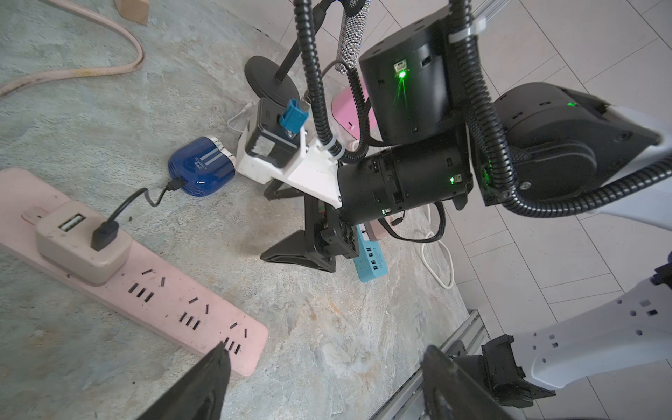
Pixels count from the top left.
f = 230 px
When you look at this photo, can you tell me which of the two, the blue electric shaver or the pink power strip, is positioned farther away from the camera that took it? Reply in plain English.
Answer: Comparing how far the blue electric shaver and the pink power strip are from the camera, the farther is the blue electric shaver.
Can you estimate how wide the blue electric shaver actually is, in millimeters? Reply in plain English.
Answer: Edge to edge, the blue electric shaver spans 61 millimeters.
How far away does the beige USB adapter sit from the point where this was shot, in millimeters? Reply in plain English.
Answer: As far as I can tell, the beige USB adapter is 158 millimeters from the camera.
